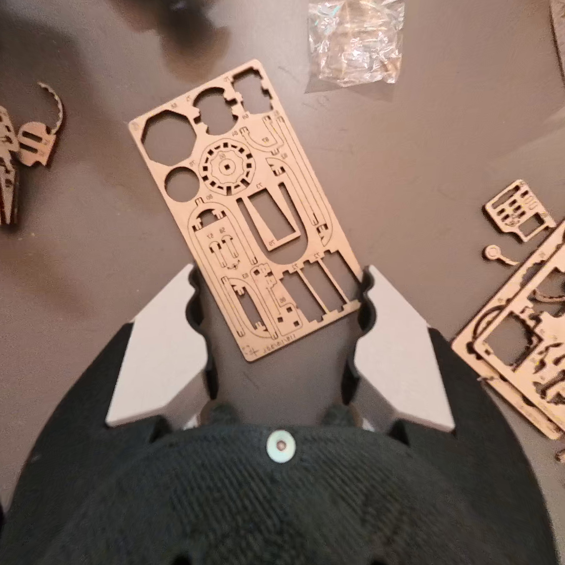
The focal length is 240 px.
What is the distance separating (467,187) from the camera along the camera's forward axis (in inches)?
5.91

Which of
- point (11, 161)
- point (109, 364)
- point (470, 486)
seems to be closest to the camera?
point (470, 486)

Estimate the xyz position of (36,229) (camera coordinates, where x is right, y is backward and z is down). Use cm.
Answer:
(-15.5, -14.9, -3.3)

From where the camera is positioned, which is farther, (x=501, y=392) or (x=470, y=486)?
(x=501, y=392)

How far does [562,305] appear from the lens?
5.94 inches

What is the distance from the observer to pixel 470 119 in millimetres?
149

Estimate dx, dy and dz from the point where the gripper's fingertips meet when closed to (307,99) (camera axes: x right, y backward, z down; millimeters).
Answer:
(16, 4, -100)

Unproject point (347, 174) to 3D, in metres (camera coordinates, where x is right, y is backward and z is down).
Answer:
(0.041, -0.150, -0.068)

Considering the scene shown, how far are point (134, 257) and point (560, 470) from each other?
306 millimetres

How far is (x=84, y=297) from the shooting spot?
0.15 m

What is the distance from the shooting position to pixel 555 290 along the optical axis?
151 mm

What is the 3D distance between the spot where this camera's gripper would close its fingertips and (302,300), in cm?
2.9

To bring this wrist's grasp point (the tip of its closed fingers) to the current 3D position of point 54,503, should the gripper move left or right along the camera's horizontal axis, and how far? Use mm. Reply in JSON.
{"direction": "left", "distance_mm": 43}

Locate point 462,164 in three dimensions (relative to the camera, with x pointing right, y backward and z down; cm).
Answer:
(11.4, -15.0, -7.5)

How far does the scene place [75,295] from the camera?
15.0cm

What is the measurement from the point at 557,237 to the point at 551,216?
14mm

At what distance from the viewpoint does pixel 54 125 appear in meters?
0.15

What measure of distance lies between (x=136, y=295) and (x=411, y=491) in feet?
0.53

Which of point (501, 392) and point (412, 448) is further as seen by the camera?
point (501, 392)

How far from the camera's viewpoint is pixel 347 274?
151 mm

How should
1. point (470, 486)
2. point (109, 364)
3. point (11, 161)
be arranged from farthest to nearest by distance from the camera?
point (11, 161) → point (109, 364) → point (470, 486)

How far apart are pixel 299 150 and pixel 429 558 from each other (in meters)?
0.17

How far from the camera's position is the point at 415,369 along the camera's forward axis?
2.77 inches

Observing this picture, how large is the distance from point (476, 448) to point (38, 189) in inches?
9.41

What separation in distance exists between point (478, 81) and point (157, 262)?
232 mm

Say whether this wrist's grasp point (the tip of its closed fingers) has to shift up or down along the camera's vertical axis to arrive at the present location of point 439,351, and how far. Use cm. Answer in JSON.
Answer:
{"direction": "down", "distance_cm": 3.7}
